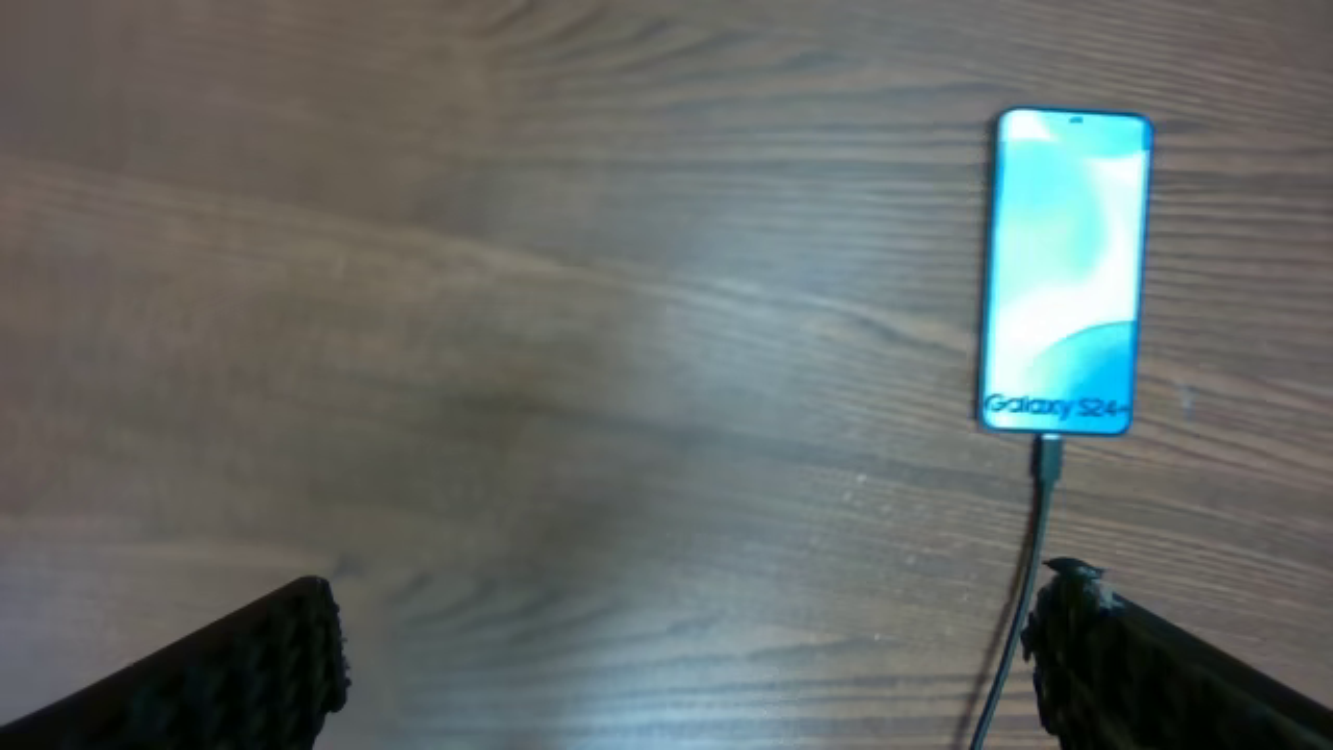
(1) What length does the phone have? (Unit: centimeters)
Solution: approximately 15.5 centimetres
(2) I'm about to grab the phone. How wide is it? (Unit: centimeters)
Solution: approximately 7.5 centimetres
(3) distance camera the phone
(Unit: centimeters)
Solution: approximately 32.4 centimetres
